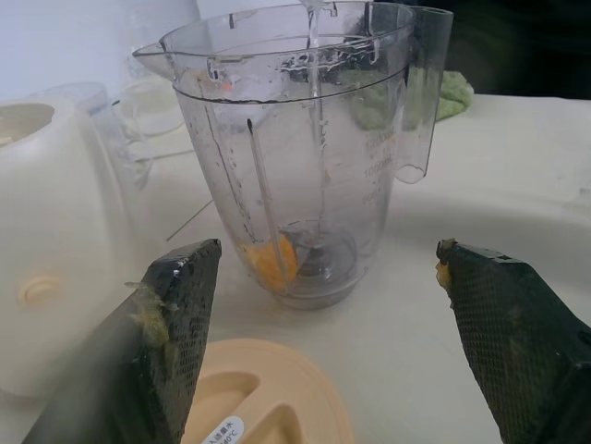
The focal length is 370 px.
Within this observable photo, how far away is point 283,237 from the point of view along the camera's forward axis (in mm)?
201

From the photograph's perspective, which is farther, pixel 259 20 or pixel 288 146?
pixel 259 20

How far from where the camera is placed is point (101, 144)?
0.208 m

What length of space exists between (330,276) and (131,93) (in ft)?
1.407

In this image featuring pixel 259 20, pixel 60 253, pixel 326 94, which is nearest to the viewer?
pixel 326 94

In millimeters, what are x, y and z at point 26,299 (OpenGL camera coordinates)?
(-137, -39, -184)

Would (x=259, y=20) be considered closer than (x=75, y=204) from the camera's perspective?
No

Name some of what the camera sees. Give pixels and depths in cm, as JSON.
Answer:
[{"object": "lid", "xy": [276, 388], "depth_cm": 19.3}]

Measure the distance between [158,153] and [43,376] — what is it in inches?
12.76

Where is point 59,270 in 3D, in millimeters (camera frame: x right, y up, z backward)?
(-121, -25, -185)

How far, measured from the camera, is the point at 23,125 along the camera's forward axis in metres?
0.219

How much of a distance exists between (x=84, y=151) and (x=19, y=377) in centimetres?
13.9

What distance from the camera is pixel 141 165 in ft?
1.488

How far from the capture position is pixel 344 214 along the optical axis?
0.659 ft

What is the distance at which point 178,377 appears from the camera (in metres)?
0.067

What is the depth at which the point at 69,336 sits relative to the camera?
0.203 meters

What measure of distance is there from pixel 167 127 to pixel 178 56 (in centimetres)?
40.1

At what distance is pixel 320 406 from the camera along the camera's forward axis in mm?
183
